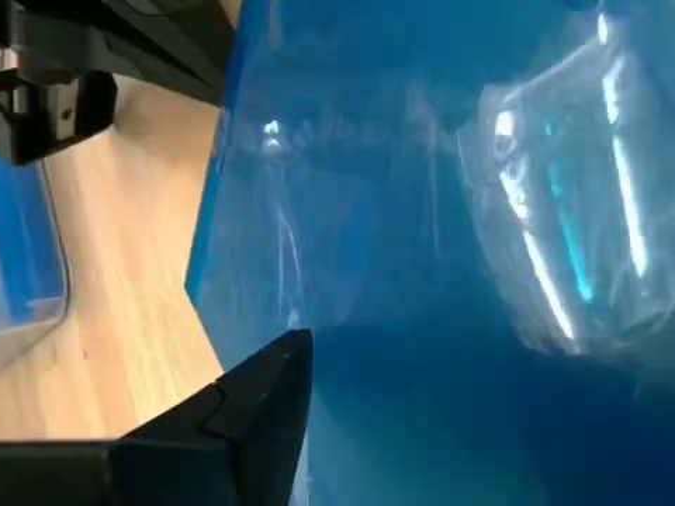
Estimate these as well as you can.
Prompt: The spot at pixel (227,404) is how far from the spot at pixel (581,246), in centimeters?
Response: about 8.2 centimeters

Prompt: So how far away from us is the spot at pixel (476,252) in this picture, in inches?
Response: about 4.6 inches

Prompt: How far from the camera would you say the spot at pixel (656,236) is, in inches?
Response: about 3.5 inches

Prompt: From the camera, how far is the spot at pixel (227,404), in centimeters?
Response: about 6.8 centimeters

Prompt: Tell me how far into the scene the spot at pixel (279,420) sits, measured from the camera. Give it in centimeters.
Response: about 7.8 centimeters

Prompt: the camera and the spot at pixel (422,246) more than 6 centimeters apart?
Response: yes

